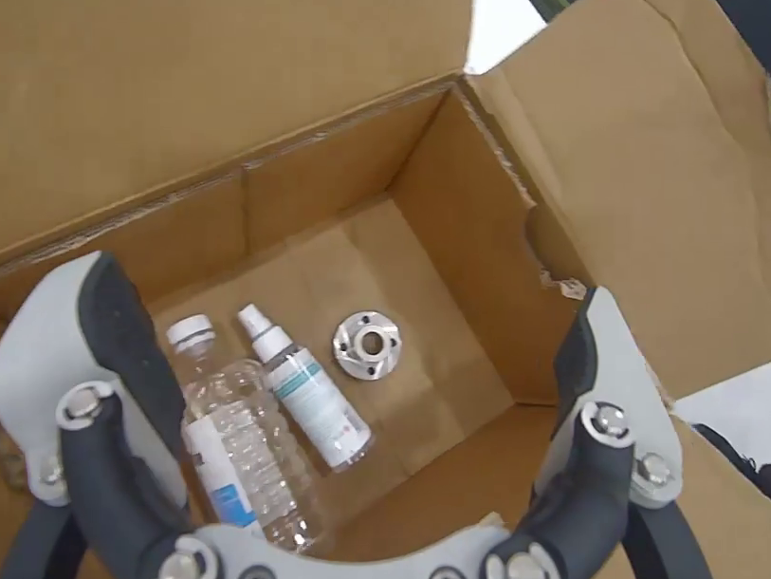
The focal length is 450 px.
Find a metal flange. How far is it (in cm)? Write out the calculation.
Position in the image: (366, 346)
Edge pixels: (343, 321), (392, 370)
Size in pixels = √((392 - 343)² + (370 - 321)²) = 69 px
True size ≈ 5.7 cm
Depth = focal length × true size / size in pixels = 450 × 5.7 / 69 = 37.2 cm
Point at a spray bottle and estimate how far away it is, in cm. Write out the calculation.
Position in the image: (312, 389)
Edge pixels: (244, 307), (357, 459)
Size in pixels = √((357 - 244)² + (459 - 307)²) = 189 px
True size ≈ 13.9 cm
Depth = focal length × true size / size in pixels = 450 × 13.9 / 189 = 33.1 cm
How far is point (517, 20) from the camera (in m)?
0.517
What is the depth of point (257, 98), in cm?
21.9
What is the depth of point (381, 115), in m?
0.268
